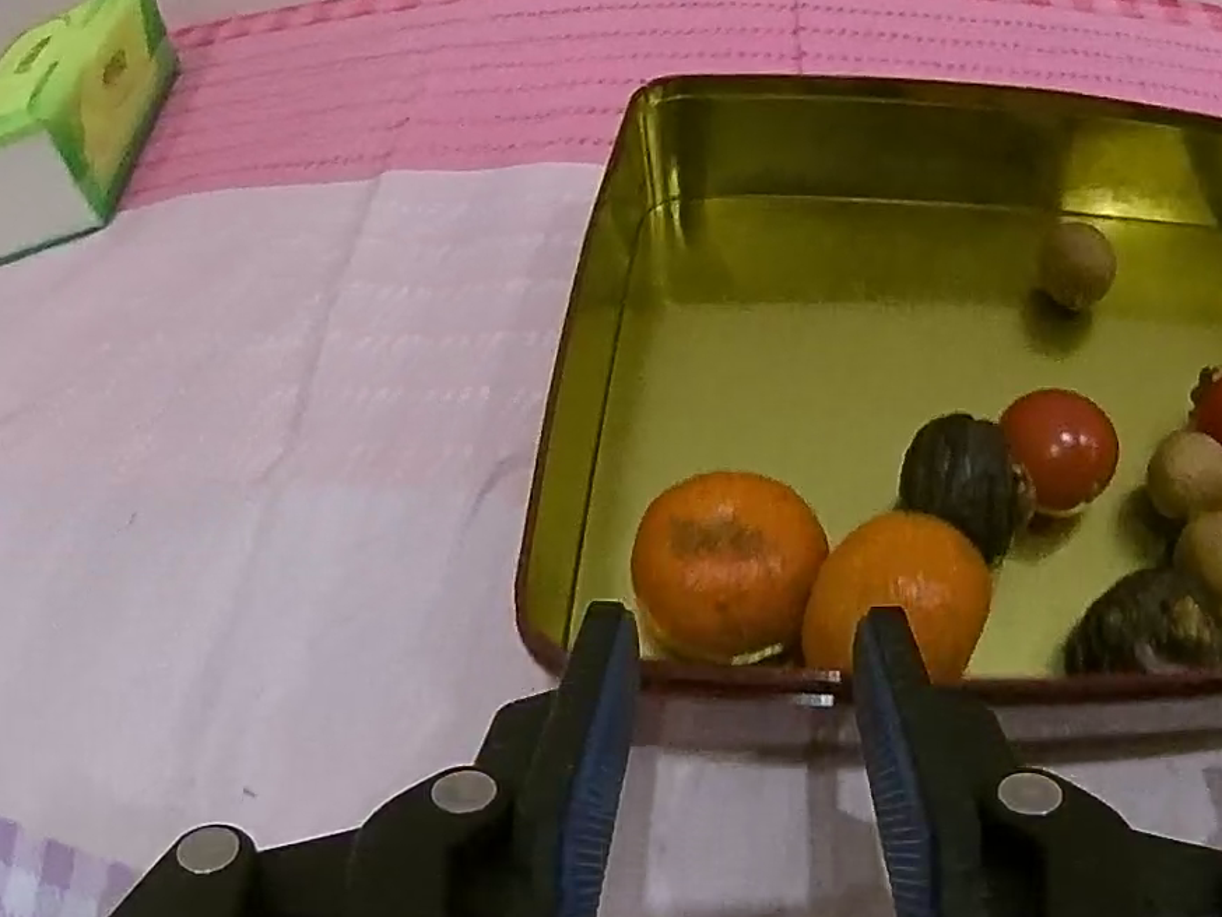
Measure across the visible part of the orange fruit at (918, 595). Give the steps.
Physical size ≈ 3.3 cm
Opposite edges: (813, 585), (989, 602)
Apparent size = sqrt((989 - 813)^2 + (602 - 585)^2) = 177 px
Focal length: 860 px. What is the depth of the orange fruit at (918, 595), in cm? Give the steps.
Depth = focal length * physical size / apparent size = 860 * 3.3 / 177 = 16.0 cm
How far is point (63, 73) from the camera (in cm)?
26.5
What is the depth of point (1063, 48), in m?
0.339
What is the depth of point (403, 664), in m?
0.187
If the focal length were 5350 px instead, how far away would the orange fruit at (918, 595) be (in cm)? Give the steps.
Depth = focal length * physical size / apparent size = 5350 * 3.3 / 177 = 99.7 cm
